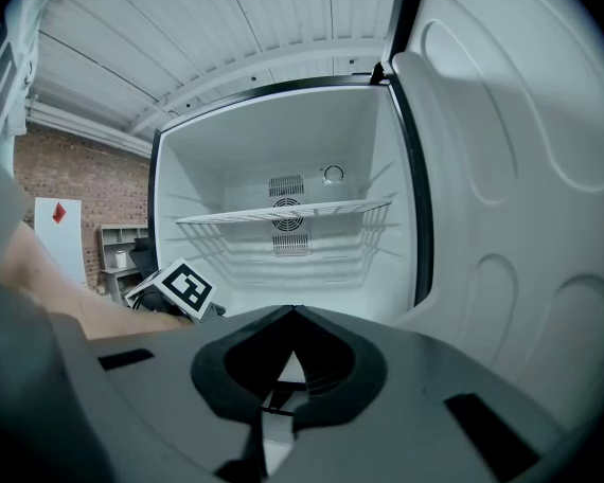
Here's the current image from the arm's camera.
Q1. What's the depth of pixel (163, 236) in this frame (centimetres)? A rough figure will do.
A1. 22 centimetres

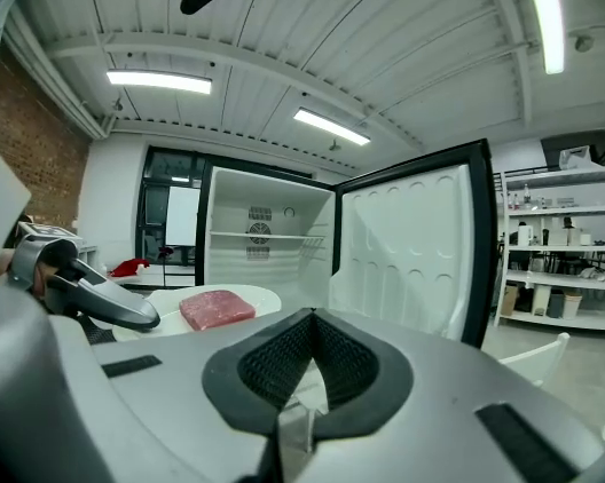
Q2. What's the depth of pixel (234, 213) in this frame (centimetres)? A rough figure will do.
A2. 60 centimetres

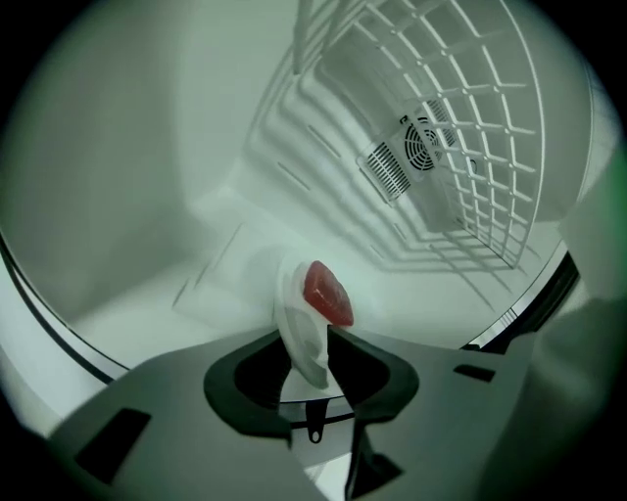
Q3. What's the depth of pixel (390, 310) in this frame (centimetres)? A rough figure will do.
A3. 27 centimetres

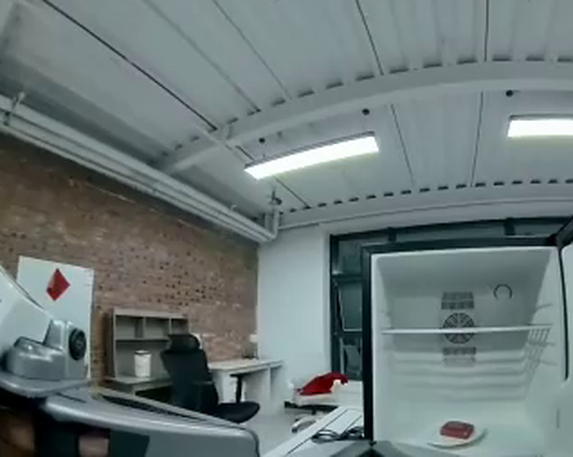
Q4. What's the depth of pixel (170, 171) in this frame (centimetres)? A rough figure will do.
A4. 318 centimetres

